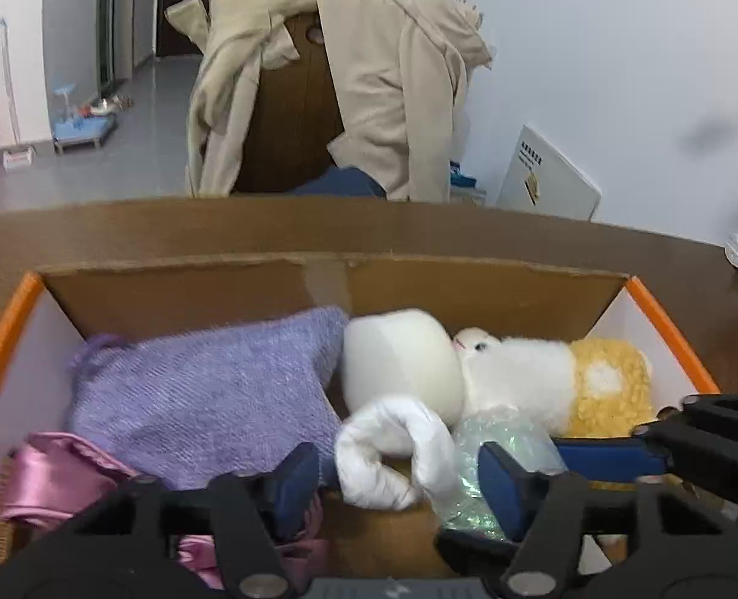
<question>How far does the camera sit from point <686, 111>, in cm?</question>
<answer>Approximately 65.0 cm.</answer>
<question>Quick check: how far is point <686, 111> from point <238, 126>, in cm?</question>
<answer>That's roughly 81.8 cm.</answer>
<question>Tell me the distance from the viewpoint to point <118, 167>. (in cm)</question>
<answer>The camera is 190.8 cm from point <118, 167>.</answer>
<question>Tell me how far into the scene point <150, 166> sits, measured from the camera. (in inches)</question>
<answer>It's 76.3 in away.</answer>
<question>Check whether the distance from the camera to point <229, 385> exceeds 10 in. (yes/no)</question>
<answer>No.</answer>
